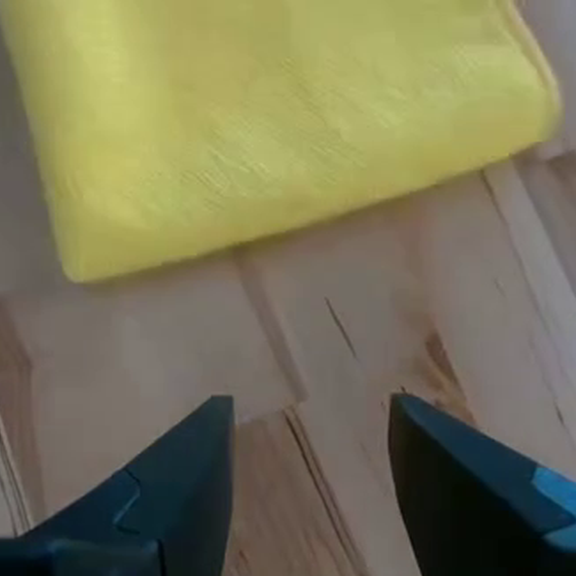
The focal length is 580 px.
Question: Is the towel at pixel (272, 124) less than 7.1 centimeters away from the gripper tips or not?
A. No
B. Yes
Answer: A

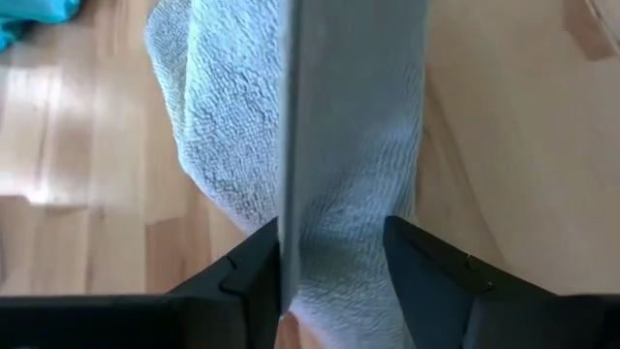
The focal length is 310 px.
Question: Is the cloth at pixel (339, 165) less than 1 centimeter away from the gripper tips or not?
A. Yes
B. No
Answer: B

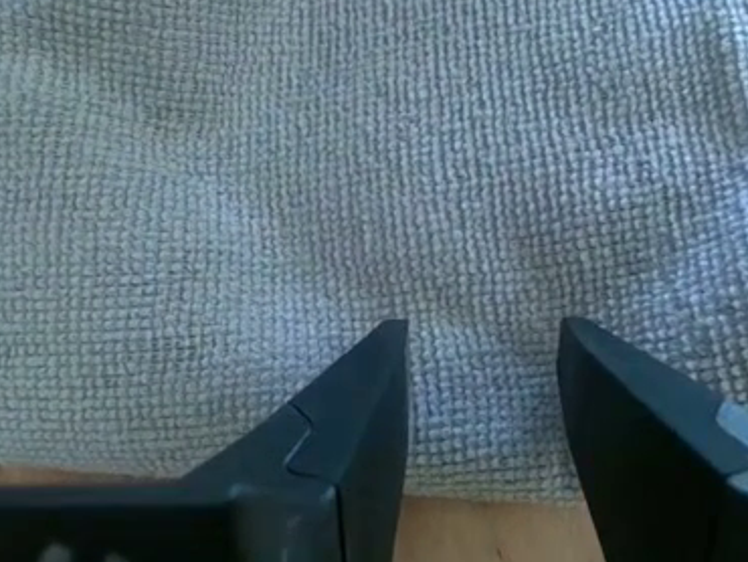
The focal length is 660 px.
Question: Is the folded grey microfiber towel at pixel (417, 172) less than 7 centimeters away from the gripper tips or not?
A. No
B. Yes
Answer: B

